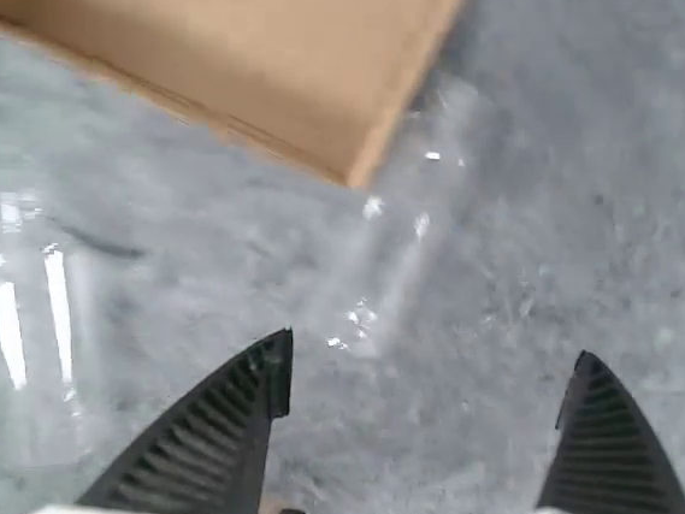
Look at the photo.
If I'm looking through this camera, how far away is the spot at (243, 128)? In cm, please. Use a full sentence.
In this image, the depth of the spot at (243, 128) is roughly 20.9 cm.
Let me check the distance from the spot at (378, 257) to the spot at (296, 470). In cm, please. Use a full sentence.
In the real scene, the spot at (378, 257) and the spot at (296, 470) are separated by 11.2 cm, point to point.
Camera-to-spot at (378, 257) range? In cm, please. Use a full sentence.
The z-distance from the camera to the spot at (378, 257) is 24.0 cm.
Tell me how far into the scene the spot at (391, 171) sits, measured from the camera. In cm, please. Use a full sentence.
Relative to the camera, the spot at (391, 171) sits at a depth of 23.3 cm.
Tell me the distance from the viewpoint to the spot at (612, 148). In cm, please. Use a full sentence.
The spot at (612, 148) appears at a camera distance of 23.3 cm.
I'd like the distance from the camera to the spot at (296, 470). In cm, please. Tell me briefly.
The spot at (296, 470) is at a depth of 26.2 cm.
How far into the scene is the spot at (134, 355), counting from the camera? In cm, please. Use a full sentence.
The range from the camera to the spot at (134, 355) is 24.8 cm.
